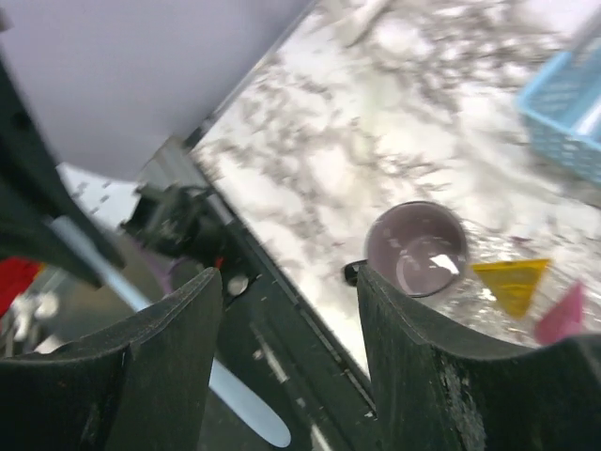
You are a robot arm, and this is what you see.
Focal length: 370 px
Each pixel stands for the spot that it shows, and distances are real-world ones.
The estimated distance from point (301, 240) to point (21, 222) is 0.354 meters.
The distance from the camera to point (301, 240) is 0.495 meters.
Measured in 3D, the distance from point (365, 66) to point (451, 133) is 0.184 meters.
The distance of point (175, 57) from point (112, 182) is about 0.308 meters.
Measured from the camera, point (451, 133) is 0.440 meters away.
Of point (21, 222) and point (365, 66), the one sitting further away is point (365, 66).
Point (370, 84) sits 0.527 meters from the camera.
